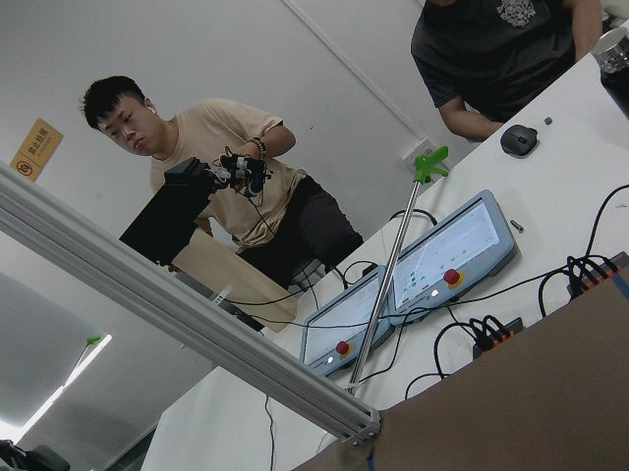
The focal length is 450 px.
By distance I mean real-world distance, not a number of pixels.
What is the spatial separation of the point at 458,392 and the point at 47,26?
97.58 inches

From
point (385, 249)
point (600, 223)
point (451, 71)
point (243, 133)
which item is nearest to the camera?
point (600, 223)

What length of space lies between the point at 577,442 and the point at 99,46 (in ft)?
8.121

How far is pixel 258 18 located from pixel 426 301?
5.774 feet

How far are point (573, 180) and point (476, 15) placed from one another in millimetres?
773

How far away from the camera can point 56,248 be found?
51.0 centimetres

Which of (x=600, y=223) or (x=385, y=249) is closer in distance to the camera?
(x=600, y=223)

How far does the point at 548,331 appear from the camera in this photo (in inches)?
21.81

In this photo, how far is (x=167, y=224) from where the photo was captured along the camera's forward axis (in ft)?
4.057

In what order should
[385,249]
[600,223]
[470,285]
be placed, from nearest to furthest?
[600,223] < [470,285] < [385,249]

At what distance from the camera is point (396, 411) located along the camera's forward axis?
0.663m

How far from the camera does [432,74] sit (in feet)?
4.930

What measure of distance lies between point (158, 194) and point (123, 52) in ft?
4.628

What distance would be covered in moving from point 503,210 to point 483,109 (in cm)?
73.0

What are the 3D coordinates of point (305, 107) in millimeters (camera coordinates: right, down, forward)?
(-54, -654, 2344)

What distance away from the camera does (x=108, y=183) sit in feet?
8.548

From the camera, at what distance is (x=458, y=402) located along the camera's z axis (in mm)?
592

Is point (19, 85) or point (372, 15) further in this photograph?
point (19, 85)

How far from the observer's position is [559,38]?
4.255 feet

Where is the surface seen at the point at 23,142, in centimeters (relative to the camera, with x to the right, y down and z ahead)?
(-160.7, -50.2, 248.9)

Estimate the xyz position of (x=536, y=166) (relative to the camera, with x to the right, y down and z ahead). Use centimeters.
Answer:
(45.6, -14.0, 94.0)

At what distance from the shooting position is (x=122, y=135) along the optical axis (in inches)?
56.24

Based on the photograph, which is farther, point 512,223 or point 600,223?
point 512,223
